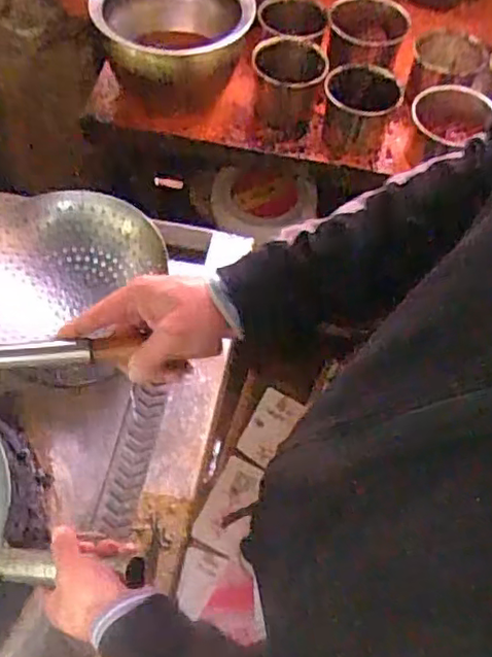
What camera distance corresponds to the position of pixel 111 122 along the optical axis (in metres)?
1.295

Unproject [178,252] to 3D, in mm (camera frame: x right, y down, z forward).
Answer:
(-112, -116, 1066)

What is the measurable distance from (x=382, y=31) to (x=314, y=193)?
32.7 centimetres

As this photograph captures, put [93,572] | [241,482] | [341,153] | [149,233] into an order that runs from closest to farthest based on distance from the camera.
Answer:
[93,572]
[149,233]
[341,153]
[241,482]

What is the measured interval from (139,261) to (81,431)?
0.955 ft

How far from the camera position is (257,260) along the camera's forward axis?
56.3cm

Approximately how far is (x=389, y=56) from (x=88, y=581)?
1124mm

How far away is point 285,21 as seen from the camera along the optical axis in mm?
1314

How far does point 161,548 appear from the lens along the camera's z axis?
0.748 meters

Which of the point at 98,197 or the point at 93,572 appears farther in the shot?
the point at 98,197

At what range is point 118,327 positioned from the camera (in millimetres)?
559

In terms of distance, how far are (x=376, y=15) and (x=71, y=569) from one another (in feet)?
3.977

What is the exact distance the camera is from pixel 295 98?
1321 mm

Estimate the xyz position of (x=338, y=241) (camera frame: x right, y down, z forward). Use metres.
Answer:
(0.076, -0.069, 0.555)

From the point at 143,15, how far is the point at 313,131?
0.379 meters

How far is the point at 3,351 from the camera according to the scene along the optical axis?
21.58 inches

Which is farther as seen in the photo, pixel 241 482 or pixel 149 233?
pixel 241 482

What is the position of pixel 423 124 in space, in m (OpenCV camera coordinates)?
(0.317, -0.356, 1.222)

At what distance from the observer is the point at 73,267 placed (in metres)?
1.014

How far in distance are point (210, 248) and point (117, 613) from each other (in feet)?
2.253

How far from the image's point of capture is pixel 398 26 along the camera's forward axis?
1.367 metres

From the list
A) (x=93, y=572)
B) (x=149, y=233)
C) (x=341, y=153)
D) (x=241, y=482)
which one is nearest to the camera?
(x=93, y=572)
